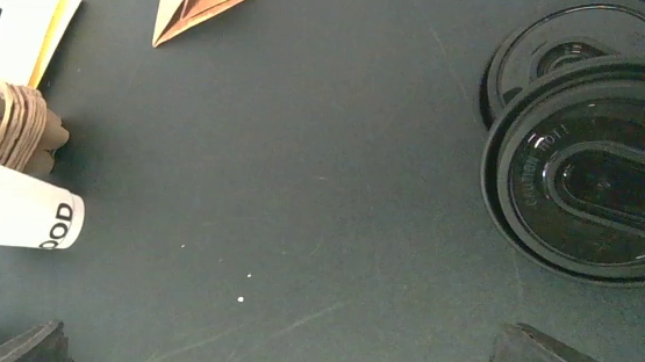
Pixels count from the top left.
Operator: How far is it from the fingertips to the cup at (0, 214)? Write numbers in words.
Robot: forty centimetres
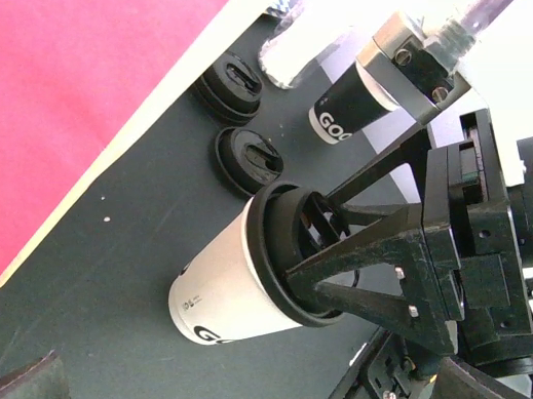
Operator: How far is it from the fingertips to the cup at (228, 292)? Write numbers in words.
Robot: fourteen centimetres
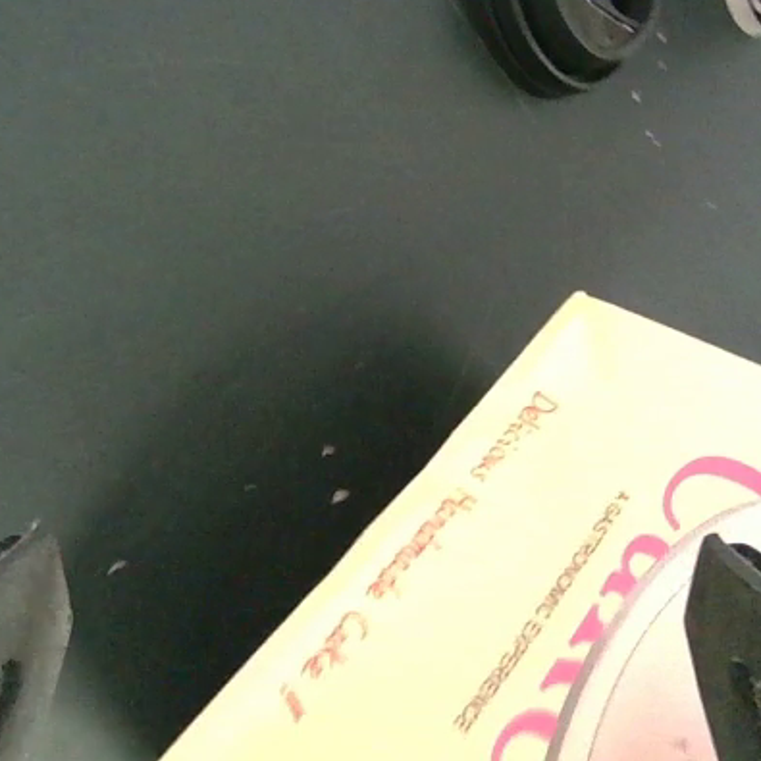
Operator: How far is it from the fingertips to the standing bag at (623, 546)? Write numbers in words.
Robot: twelve centimetres
